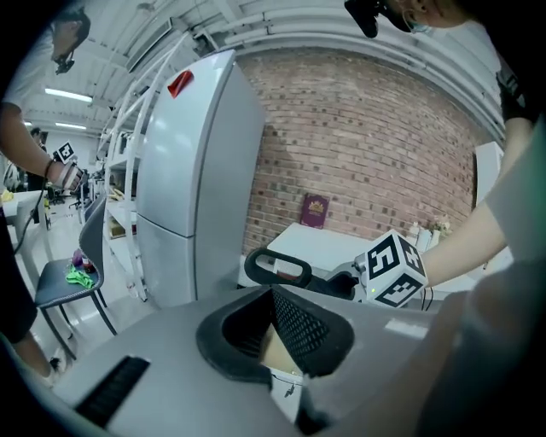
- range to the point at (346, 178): 81.0cm
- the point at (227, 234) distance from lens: 75.6cm
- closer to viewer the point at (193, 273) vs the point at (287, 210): the point at (193, 273)
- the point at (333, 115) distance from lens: 76.0cm
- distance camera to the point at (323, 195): 86.6cm
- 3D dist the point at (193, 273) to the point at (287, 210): 72.0cm
